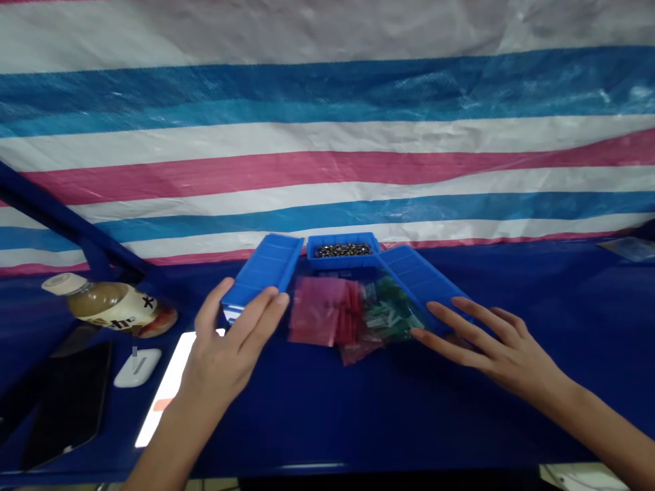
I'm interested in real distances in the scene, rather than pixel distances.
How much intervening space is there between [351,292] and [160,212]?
400 millimetres

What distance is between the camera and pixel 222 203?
0.396 metres

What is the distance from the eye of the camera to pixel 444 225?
0.487 metres

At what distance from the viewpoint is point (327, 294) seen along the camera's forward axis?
0.323m

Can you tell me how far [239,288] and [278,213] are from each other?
263 mm

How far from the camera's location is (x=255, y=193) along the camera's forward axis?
39.8 centimetres

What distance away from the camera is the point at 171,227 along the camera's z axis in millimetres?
439

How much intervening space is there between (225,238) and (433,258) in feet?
1.667

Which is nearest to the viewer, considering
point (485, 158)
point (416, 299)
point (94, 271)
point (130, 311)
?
point (416, 299)

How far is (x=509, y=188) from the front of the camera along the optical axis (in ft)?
1.393

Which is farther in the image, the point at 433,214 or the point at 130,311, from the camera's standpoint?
the point at 433,214

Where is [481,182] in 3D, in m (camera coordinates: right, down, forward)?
(0.296, -0.160, 0.417)

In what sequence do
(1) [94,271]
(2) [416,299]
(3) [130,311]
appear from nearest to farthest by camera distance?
(2) [416,299], (3) [130,311], (1) [94,271]

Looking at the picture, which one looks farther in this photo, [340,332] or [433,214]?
[433,214]

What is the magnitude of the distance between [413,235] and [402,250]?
8.29 inches

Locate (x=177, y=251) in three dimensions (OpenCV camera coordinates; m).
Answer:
(-0.335, 0.018, 0.477)

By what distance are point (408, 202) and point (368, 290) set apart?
26.0 centimetres

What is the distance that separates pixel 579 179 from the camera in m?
0.398

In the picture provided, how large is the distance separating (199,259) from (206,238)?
0.234 ft

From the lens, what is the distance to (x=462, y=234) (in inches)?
19.47

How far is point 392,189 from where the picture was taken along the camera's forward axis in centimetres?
41.7

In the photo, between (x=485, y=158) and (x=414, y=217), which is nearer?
(x=485, y=158)

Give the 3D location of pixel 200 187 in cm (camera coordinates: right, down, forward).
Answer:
(-21.5, -13.0, 36.2)
